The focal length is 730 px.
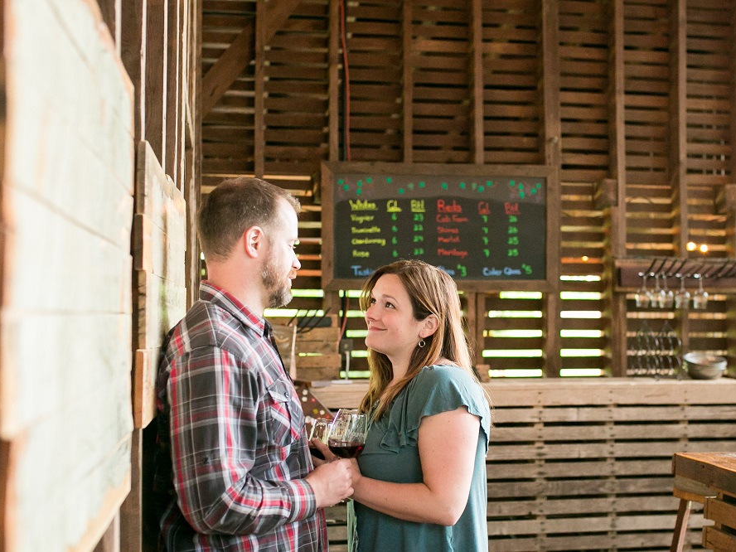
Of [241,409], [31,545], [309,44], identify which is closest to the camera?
[31,545]

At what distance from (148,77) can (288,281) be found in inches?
23.4

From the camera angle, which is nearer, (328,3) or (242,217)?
(242,217)

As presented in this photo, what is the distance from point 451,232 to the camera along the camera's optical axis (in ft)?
18.5

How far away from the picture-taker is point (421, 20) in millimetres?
5820

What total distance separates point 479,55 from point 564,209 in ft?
4.58

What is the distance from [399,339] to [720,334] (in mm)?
4717

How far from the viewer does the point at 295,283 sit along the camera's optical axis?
5.58 m

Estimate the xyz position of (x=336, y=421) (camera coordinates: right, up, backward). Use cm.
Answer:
(-8, -39, -196)

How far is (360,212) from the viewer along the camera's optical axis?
5.54m

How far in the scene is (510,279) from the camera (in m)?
5.63

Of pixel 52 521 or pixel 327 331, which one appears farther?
pixel 327 331

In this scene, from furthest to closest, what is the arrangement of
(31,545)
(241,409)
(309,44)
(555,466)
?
(309,44)
(555,466)
(241,409)
(31,545)

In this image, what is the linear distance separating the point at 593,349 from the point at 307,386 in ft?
8.92

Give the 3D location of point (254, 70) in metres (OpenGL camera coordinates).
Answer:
(-0.86, 1.57, -5.61)

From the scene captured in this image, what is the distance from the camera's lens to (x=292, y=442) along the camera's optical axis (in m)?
1.70

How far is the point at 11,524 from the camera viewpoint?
0.59 metres

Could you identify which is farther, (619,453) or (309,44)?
(309,44)

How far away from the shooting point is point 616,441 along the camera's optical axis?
4837 mm

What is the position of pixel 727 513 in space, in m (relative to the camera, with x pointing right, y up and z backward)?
(1.51, -1.00, -3.05)

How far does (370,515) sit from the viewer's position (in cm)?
200

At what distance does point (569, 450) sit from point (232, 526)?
372 cm

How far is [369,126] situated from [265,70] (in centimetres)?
90
